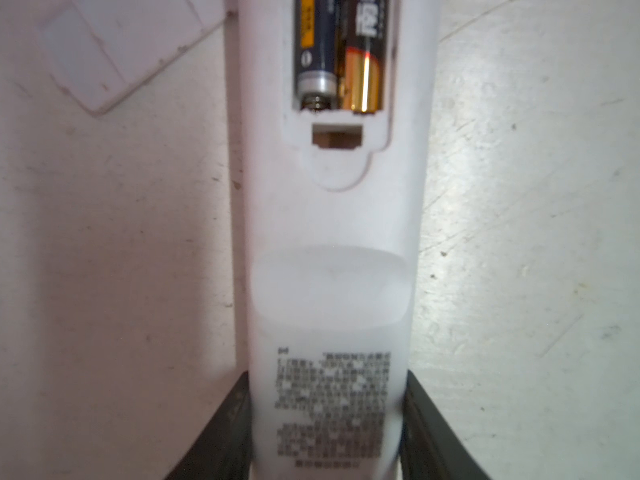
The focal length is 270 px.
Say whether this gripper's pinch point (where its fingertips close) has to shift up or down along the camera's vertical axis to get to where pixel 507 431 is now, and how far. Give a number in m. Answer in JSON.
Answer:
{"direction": "down", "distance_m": 0.019}

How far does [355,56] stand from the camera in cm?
6.6

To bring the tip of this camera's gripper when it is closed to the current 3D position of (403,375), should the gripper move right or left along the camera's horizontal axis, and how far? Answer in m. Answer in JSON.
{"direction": "right", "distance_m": 0.025}

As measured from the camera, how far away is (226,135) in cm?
8.2

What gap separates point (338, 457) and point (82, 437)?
97 millimetres

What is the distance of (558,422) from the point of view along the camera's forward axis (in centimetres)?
10.1

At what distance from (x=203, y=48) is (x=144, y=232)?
5.6 cm

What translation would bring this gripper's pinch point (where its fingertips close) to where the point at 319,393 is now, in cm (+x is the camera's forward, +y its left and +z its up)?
(-1.5, 0.1, 0.8)

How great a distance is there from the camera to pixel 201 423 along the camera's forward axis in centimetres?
10.2

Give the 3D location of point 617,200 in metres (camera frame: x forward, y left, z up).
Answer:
(0.086, -0.097, 0.012)

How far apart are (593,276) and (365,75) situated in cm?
10.0

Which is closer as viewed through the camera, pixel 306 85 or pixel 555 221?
pixel 306 85

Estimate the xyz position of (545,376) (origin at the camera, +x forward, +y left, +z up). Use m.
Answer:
(0.098, -0.083, -0.047)

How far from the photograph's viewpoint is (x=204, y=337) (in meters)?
0.096

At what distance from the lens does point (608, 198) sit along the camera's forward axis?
0.086m

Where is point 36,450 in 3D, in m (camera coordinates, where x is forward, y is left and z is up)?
(0.104, 0.107, -0.074)

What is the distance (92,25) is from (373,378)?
12.4 centimetres

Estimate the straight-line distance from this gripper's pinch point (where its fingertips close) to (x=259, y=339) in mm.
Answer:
34

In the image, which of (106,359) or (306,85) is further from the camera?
(106,359)

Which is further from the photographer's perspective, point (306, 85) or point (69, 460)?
point (69, 460)

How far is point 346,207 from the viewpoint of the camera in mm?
70

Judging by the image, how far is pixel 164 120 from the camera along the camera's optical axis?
81 millimetres

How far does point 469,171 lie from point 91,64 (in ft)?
0.384

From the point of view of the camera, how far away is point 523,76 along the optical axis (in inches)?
3.10

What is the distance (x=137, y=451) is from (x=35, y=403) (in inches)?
1.55
